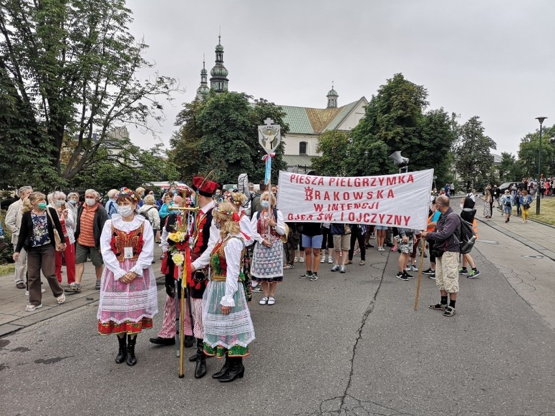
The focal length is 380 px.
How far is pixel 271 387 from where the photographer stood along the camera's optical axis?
3717 mm

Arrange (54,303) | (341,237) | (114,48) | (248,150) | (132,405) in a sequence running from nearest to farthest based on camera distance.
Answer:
(132,405)
(54,303)
(341,237)
(114,48)
(248,150)

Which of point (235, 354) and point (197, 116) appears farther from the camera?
point (197, 116)

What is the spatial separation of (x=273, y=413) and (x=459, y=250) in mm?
4090

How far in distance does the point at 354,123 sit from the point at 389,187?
58.3 meters

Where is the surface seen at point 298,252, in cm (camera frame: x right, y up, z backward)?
(57, -124, -1062)

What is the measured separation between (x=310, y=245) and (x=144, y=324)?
441 centimetres

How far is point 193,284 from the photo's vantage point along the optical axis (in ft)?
13.3

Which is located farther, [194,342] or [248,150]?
[248,150]

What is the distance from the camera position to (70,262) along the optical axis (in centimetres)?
743

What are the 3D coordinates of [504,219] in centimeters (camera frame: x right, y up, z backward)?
(1309, -68, -2194)

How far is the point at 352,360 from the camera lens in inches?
168

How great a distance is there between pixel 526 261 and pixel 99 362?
10833 mm

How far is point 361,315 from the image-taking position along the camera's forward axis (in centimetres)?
584

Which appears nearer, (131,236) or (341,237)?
(131,236)

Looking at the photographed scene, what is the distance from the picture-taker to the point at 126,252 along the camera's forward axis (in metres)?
4.11

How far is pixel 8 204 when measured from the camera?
39.2 feet

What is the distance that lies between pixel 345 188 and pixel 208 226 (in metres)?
4.54

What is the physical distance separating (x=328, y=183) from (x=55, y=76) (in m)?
11.3

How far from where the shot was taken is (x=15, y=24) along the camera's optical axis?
43.3 ft

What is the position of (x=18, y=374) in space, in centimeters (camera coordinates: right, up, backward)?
(-273, -176, -401)

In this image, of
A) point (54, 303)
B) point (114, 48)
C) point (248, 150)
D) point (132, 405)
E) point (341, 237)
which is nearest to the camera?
point (132, 405)

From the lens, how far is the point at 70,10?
14336mm
